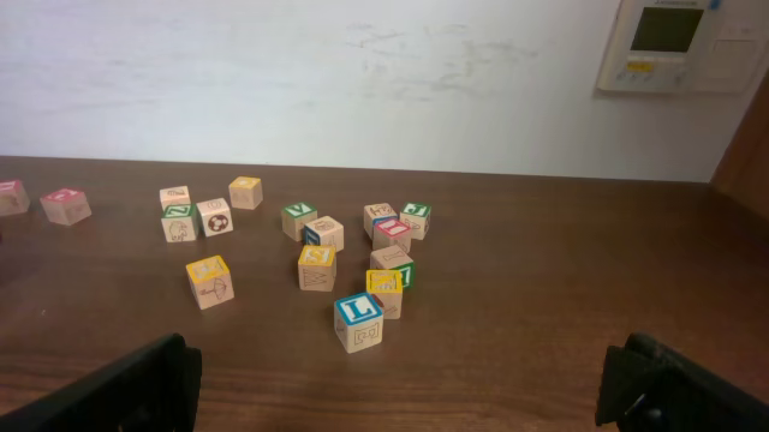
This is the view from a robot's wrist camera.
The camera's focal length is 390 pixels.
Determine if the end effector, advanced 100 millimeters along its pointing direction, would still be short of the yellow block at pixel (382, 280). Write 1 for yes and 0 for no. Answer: 1
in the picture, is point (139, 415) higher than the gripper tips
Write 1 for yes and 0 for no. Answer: 0
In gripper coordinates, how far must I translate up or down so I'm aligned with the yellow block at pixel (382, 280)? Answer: down by 121 millimeters
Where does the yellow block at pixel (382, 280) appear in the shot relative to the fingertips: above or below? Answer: above
